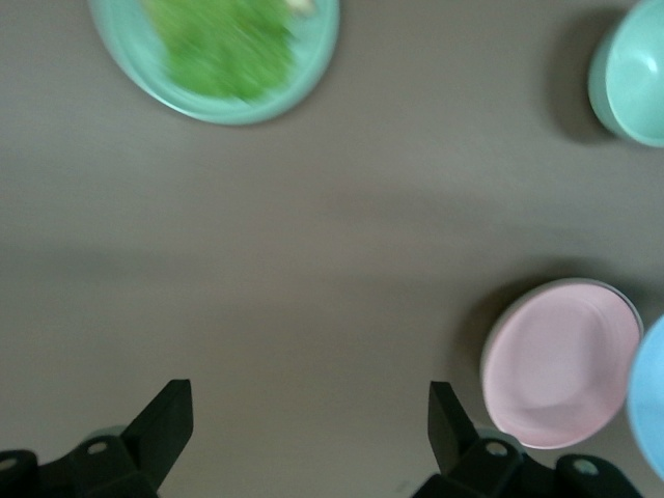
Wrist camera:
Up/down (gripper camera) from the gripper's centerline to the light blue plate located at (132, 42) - Up
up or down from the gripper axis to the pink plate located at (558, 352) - Down
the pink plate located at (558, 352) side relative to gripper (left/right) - Right
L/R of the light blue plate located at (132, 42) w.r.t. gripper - Left
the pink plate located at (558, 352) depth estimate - 45.1 centimeters
